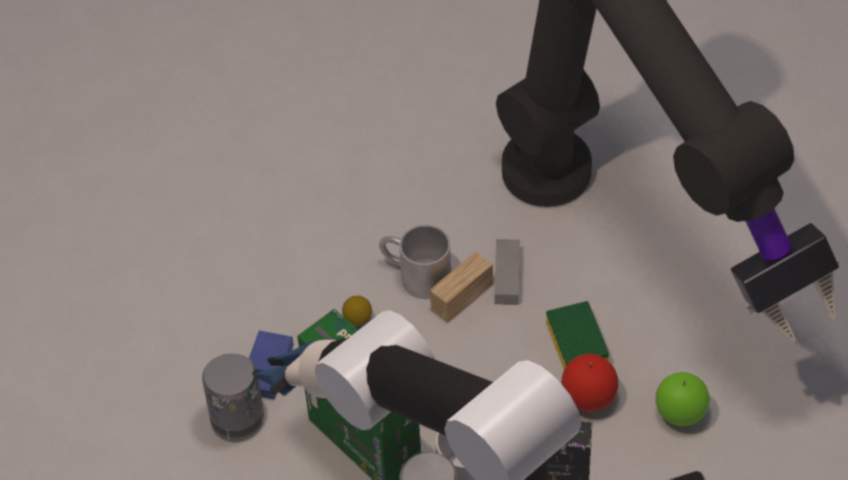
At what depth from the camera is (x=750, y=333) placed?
2.98 metres

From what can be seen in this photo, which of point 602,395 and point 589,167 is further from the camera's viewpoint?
point 589,167

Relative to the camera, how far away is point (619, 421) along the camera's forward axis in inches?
114.25

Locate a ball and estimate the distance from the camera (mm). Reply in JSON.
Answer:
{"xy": [357, 310], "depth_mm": 2983}

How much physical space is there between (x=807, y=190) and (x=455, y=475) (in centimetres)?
76.0

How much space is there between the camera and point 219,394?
2.82 meters

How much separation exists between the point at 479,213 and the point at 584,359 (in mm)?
347

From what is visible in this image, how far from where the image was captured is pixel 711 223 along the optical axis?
310.6 cm

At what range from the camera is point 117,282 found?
307.6 centimetres

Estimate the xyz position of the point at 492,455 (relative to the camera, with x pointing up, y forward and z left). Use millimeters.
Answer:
(-211, 2095, -67)

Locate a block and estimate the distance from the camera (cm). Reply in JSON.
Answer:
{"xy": [507, 271], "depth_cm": 303.4}

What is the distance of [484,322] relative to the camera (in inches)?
118.53

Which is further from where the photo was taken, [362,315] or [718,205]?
[362,315]

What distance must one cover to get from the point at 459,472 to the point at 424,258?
41.1 cm

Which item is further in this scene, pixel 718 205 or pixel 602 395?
pixel 602 395

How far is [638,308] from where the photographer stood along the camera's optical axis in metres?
3.02

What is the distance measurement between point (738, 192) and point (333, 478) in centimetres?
68.1

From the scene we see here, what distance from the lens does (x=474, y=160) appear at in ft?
10.48

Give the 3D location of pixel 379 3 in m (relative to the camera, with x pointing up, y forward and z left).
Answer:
(0.376, 3.400, 0.071)
